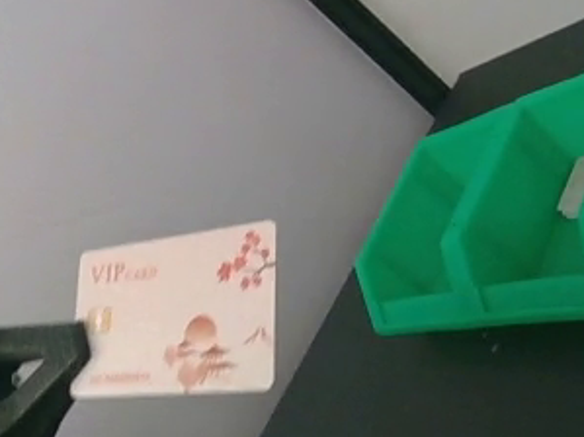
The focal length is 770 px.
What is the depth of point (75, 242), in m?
0.777
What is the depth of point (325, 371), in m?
0.758
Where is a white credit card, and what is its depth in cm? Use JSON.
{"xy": [178, 311], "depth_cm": 25.4}
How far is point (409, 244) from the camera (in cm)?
67.5
